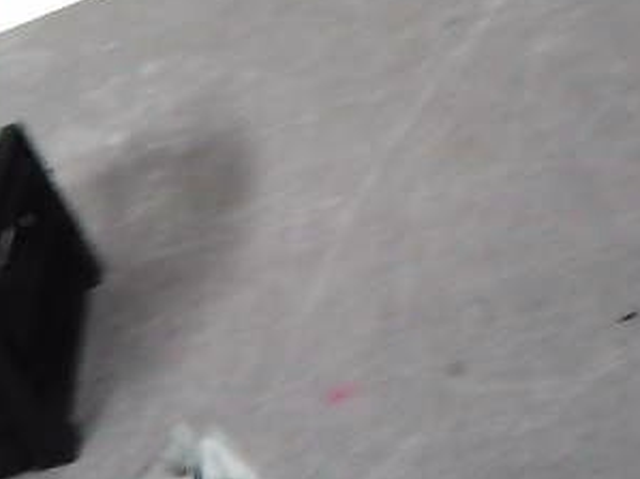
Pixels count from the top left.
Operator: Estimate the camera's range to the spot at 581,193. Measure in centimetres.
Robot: About 35.4 cm from the camera.
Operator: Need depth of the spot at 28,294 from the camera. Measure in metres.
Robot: Roughly 0.333 m.
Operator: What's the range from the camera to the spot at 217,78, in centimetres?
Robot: Roughly 54.0 cm.
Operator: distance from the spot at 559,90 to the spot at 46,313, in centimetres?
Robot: About 22.5 cm apart.
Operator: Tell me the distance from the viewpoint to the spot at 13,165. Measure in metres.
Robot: I'd say 0.346 m.
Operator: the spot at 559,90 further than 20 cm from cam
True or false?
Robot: True
